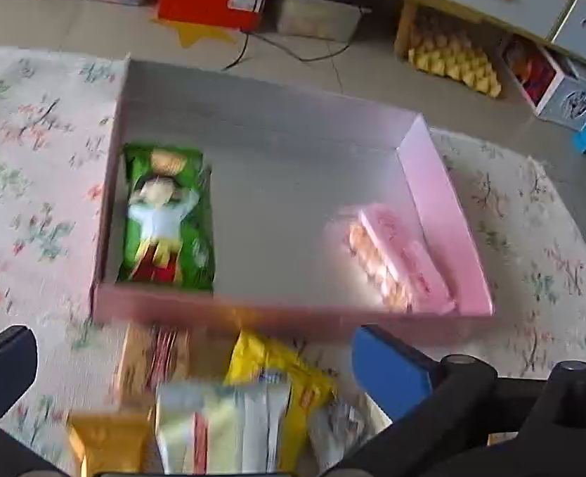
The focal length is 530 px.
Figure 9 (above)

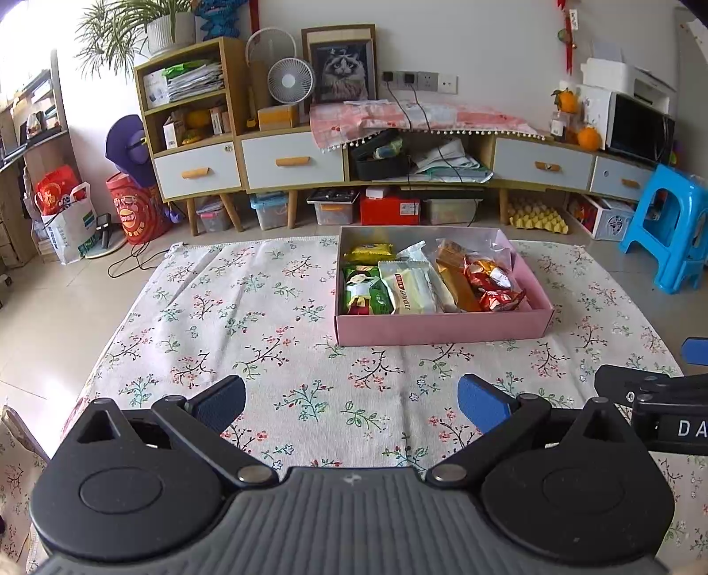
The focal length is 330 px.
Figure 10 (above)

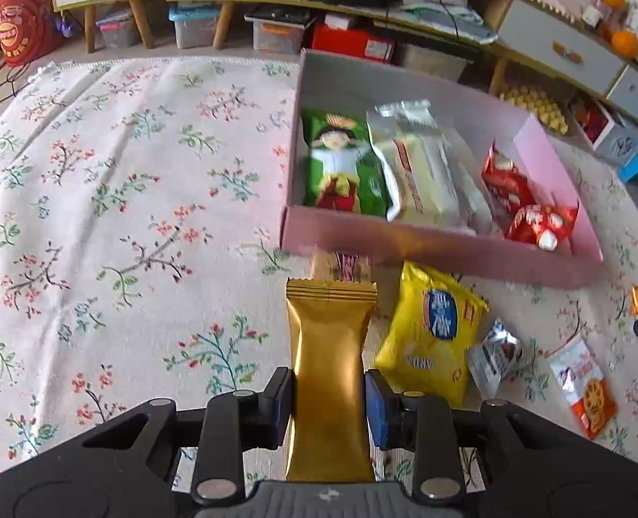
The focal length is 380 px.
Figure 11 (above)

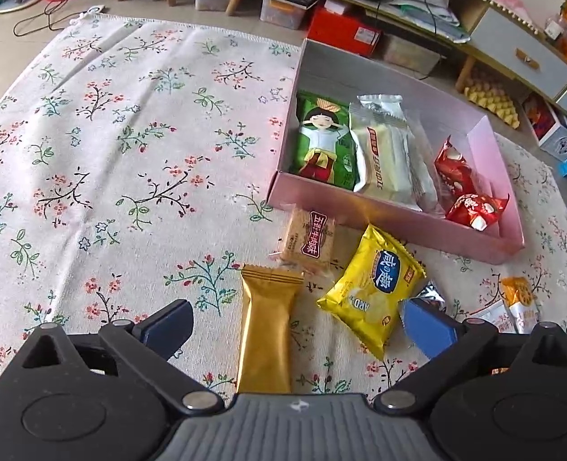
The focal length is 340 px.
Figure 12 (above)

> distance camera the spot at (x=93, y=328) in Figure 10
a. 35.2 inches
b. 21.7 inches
a.
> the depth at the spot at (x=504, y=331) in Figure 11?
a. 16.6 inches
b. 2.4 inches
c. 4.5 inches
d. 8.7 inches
d.
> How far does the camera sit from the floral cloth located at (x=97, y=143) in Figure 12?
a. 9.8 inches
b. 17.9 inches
a.
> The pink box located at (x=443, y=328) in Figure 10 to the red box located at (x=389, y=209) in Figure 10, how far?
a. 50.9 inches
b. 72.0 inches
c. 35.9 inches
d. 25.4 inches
c.
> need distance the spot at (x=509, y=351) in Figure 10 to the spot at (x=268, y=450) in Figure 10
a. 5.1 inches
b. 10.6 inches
b.
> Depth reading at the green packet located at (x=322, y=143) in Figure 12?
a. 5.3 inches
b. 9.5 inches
b.
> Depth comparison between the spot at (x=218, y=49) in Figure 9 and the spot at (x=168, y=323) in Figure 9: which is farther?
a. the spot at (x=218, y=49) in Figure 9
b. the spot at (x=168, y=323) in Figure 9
a.
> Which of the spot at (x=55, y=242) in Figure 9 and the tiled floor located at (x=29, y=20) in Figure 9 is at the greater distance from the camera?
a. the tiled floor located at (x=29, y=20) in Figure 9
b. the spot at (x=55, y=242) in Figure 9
a.
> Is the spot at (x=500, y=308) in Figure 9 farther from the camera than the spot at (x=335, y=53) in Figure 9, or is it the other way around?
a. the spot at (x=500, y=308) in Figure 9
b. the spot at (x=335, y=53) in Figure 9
b.
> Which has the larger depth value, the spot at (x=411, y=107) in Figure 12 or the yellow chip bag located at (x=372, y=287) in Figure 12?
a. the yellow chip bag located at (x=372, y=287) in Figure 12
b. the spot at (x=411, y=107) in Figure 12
b.
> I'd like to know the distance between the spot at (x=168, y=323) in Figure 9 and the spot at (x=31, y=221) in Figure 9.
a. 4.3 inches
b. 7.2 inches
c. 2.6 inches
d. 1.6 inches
a.
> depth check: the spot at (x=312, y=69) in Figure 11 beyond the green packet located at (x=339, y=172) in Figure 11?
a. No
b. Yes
b.
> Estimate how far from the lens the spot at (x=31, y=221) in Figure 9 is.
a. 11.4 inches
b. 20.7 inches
a.
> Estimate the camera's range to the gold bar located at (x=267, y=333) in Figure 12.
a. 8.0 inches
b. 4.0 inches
a.
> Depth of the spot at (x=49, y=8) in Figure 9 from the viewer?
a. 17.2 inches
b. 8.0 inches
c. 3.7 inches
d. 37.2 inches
d.
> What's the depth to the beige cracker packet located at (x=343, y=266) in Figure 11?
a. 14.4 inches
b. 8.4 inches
b.
